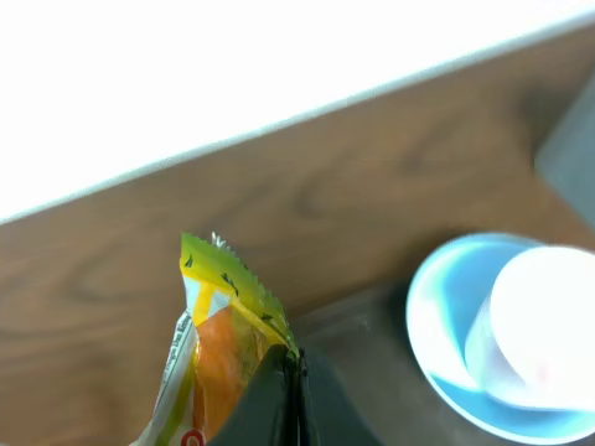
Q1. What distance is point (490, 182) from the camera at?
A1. 13.5 inches

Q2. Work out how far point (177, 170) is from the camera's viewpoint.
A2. 15.1 inches

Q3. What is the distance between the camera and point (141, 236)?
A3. 13.7 inches

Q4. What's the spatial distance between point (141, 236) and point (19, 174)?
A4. 4.7 inches

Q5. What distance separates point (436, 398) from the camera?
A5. 10.2 inches

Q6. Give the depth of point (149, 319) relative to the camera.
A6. 12.1 inches

